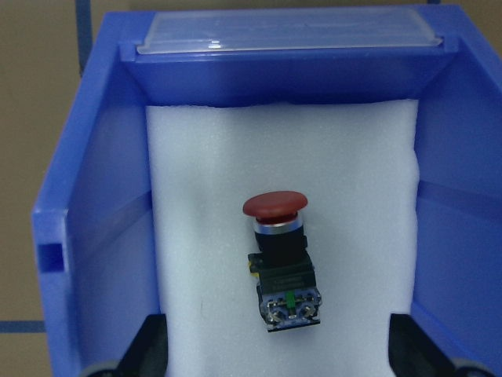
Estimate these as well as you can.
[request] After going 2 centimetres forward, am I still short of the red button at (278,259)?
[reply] Yes
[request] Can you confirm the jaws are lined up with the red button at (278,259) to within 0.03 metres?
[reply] Yes
